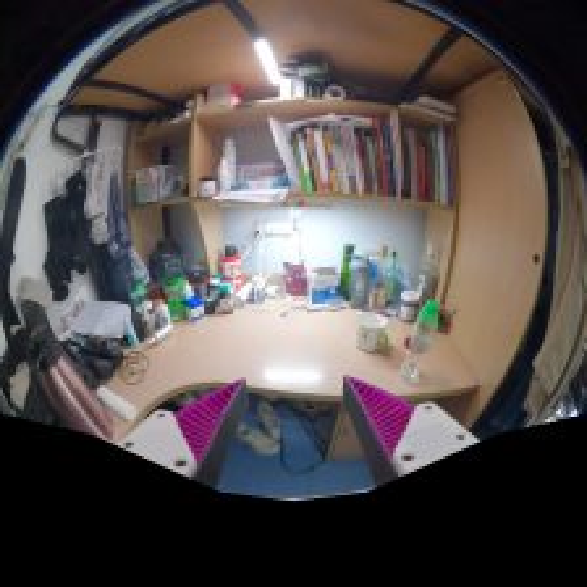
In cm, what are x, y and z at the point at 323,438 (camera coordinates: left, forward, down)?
(-17.1, 110.5, 83.5)

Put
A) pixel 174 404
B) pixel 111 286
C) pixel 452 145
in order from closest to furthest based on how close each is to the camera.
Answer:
pixel 452 145 < pixel 111 286 < pixel 174 404

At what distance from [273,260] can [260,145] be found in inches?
23.67

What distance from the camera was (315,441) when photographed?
108.9cm

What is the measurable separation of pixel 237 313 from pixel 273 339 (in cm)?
24.4

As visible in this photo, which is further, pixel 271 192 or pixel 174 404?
pixel 174 404

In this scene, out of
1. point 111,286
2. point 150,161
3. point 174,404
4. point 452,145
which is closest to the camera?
point 452,145

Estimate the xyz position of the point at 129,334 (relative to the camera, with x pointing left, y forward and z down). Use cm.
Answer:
(56.2, 62.8, 14.4)

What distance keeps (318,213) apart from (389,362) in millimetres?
775

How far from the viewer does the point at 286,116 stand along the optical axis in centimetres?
70.7

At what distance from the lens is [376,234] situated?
3.547 feet

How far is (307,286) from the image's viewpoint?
101.2 centimetres

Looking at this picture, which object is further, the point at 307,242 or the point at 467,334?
the point at 307,242

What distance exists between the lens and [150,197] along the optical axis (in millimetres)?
740

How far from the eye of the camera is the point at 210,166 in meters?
0.82

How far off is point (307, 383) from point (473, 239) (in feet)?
2.26

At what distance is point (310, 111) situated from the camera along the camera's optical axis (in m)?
0.65

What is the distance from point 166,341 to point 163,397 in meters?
0.26

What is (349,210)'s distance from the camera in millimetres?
1058

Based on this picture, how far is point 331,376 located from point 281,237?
2.562 feet

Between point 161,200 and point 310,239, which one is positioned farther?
point 310,239

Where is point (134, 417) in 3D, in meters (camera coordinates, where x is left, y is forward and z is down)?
(0.379, 0.379, 0.300)

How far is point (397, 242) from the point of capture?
1080 millimetres
